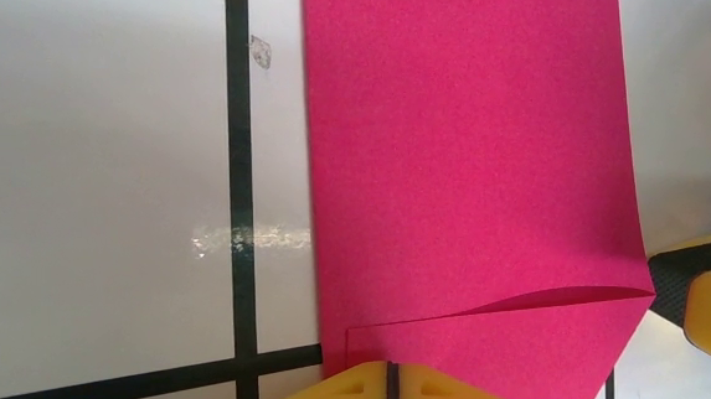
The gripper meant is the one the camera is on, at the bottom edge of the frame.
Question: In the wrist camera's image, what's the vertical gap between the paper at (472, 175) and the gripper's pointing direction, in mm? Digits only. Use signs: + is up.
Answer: 30

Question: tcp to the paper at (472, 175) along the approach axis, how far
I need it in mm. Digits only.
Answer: 34

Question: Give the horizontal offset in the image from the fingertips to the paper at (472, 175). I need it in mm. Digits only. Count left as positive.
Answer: -18

